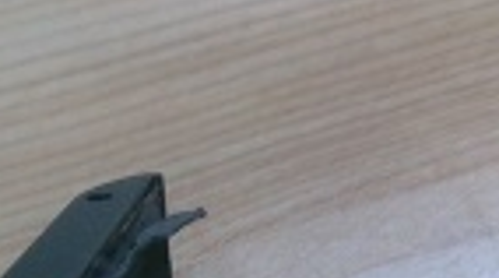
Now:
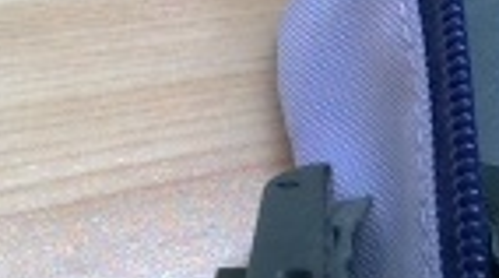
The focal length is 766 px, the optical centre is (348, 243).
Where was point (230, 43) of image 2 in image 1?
out of view
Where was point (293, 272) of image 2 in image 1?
on the gripper
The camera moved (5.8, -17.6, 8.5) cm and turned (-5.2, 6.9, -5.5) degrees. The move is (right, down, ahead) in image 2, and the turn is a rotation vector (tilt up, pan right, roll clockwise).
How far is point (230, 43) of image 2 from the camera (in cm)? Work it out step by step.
Match in image 1: out of view, so can't triangulate
Depth by eye ≈ 12.3 cm
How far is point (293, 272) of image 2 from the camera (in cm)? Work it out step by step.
Match in image 1: it moves with the camera, so can't triangulate
Depth by eye ≈ 7.7 cm
